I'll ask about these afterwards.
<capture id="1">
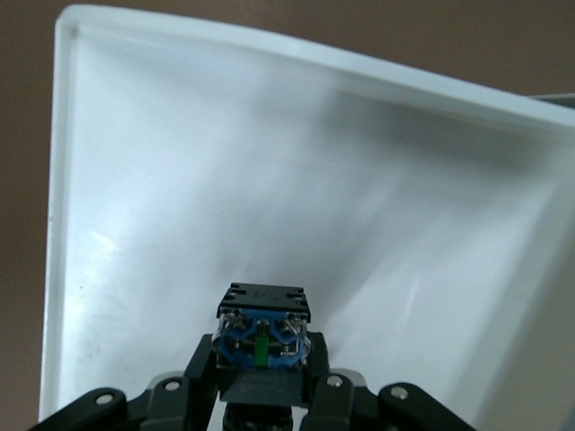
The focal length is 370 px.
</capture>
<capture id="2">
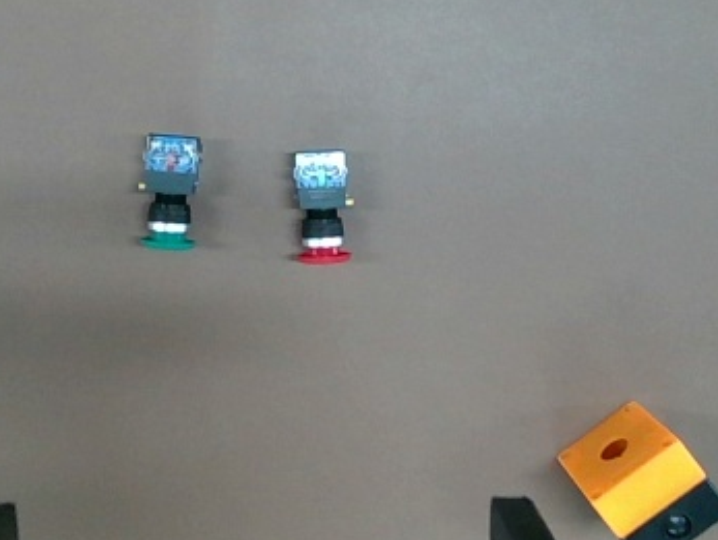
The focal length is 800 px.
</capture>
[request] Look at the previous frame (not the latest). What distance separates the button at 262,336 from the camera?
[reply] Approximately 13.7 cm.
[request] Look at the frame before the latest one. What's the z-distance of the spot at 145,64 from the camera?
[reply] Approximately 17.9 cm.
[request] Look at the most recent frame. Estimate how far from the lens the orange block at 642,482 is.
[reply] Approximately 55.3 cm.
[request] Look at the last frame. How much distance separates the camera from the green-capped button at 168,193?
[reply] Approximately 53.7 cm.
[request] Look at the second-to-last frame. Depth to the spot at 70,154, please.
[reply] Approximately 18.3 cm.
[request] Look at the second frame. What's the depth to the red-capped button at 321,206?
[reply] Approximately 54.6 cm.
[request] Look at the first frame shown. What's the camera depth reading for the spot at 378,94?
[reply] Approximately 21.4 cm.
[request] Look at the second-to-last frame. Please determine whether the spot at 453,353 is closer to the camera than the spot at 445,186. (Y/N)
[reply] N.
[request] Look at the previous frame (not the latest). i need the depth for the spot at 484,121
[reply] Approximately 22.2 cm.
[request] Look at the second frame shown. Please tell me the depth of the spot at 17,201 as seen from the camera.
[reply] Approximately 55.5 cm.
